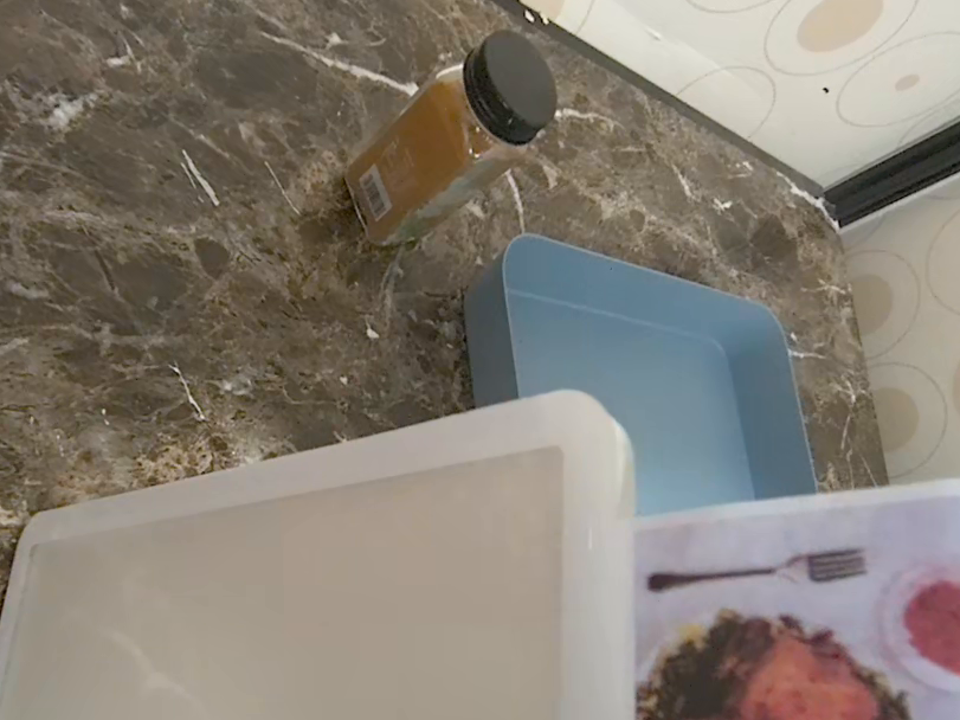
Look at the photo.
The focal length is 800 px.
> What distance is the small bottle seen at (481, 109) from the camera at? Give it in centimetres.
around 33.1 cm
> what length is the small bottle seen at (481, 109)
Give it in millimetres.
around 107 mm
